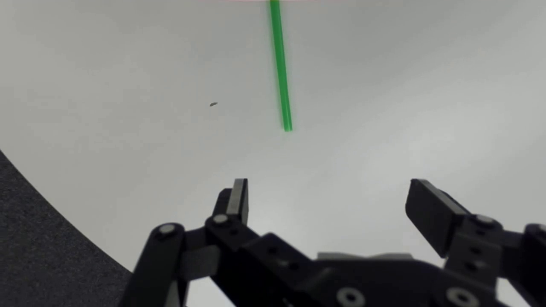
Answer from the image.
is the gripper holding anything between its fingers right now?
no, it's empty
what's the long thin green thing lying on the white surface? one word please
straw
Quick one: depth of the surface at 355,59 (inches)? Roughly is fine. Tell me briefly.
Looks like 10 inches.
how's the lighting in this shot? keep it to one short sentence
it's fairly soft and a bit dim, with a gentle sheen on the white surface.
